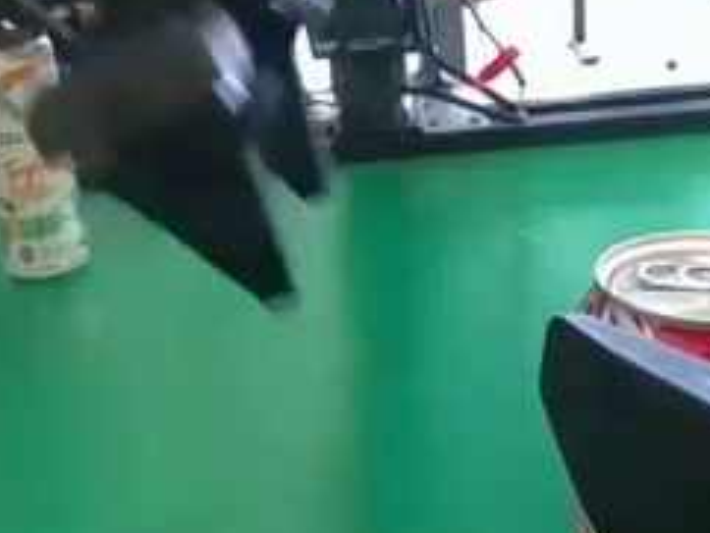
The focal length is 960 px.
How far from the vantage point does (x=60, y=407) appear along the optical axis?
0.468 metres

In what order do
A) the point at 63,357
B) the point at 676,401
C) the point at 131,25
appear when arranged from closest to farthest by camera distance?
the point at 676,401, the point at 131,25, the point at 63,357

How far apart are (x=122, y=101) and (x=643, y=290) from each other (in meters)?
0.134

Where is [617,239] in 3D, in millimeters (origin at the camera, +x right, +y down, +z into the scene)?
(150, -17, 609)

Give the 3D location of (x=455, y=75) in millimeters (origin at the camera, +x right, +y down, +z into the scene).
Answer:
(76, -154, 789)

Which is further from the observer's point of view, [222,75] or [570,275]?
[570,275]

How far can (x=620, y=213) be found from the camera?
64.7 cm

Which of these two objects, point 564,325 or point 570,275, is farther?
point 570,275

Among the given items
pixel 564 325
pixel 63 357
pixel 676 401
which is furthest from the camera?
pixel 63 357

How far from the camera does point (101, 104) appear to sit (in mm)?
228

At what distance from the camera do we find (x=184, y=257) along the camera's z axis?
634 millimetres

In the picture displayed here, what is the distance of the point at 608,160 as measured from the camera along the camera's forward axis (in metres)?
0.738

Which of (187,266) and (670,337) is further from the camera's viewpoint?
(187,266)

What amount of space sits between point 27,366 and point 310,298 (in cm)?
16.6

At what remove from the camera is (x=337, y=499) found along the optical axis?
0.394 m

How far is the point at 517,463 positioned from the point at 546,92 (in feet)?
1.572

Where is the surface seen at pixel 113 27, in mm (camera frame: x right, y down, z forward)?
(-60, -59, 228)

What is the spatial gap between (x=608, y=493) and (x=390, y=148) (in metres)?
0.679

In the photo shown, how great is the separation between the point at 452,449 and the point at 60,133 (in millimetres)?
245

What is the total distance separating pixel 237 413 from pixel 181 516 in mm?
76

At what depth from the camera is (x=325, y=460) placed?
418mm

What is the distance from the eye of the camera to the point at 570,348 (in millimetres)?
110

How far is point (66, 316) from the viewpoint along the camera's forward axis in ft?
1.834
